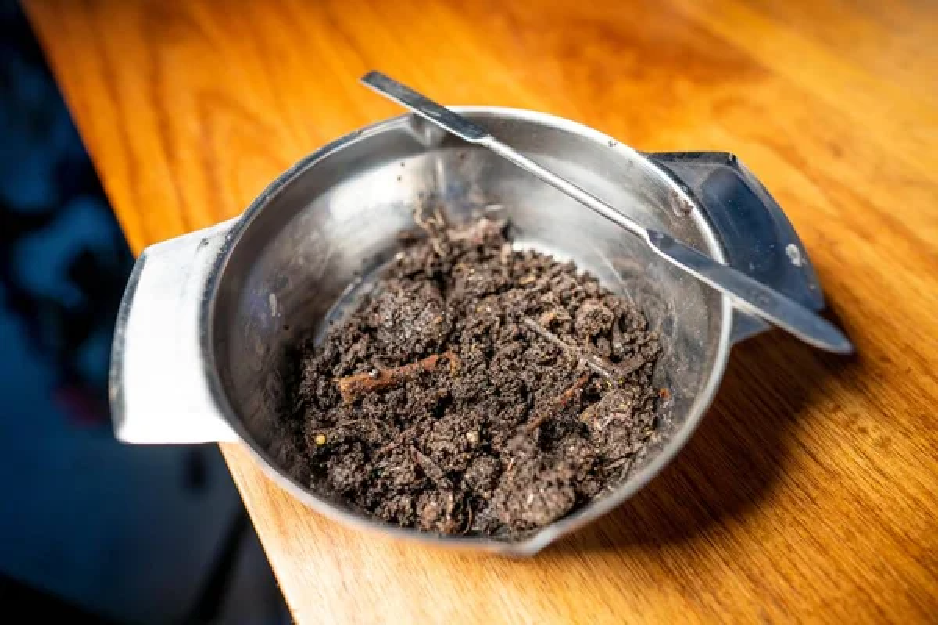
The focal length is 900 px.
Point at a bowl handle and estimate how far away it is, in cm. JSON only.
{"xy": [166, 346], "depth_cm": 24.0}
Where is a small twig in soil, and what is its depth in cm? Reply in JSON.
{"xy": [391, 375], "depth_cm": 27.3}
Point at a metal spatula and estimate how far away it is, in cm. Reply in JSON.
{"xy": [657, 241], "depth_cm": 24.9}
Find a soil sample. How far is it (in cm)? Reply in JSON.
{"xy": [476, 389], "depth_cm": 26.9}
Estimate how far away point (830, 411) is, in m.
0.276
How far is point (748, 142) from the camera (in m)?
0.362
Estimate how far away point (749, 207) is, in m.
0.254
